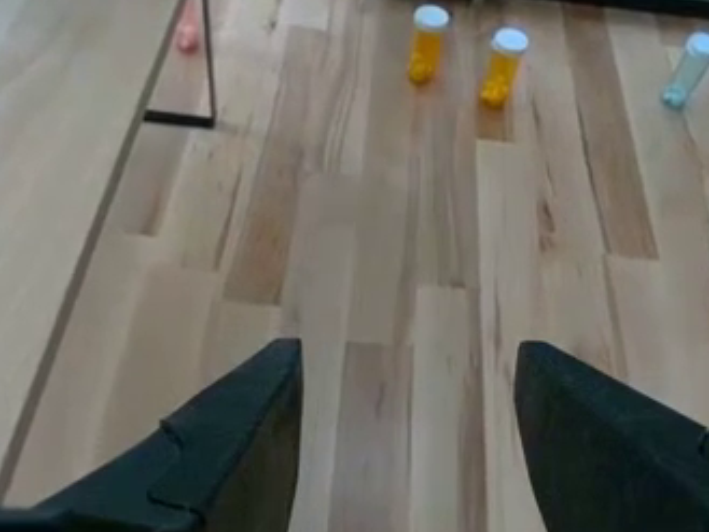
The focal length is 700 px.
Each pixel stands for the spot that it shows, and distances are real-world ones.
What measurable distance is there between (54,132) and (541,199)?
348mm

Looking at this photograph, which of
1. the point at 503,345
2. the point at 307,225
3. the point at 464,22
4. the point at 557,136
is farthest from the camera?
the point at 464,22

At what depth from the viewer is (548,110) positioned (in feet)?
1.924

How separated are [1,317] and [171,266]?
193 millimetres

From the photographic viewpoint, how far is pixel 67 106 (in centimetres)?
34.0

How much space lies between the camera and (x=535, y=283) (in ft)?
1.595

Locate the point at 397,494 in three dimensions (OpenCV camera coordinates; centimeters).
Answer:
(2.4, 12.9, 39.7)

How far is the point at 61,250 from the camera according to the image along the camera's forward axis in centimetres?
29.6

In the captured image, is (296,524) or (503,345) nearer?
(296,524)

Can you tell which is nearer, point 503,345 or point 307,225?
point 503,345

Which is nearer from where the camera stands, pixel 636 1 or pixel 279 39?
pixel 279 39

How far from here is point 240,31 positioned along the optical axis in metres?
0.608

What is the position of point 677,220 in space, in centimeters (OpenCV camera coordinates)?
(24.7, -3.5, 53.0)

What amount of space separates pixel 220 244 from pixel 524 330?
21.3 centimetres

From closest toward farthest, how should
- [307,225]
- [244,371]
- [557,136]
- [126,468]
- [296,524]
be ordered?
[126,468] → [244,371] → [296,524] → [307,225] → [557,136]

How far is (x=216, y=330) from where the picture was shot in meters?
0.444

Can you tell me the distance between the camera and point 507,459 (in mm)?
414

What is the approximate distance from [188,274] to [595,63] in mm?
413

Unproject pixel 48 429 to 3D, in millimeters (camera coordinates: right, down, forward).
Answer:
(-175, 94, 400)

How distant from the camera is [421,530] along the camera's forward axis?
0.387 m

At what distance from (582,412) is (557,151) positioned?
508 mm

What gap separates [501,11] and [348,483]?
18.48 inches

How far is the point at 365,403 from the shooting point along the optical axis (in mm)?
426
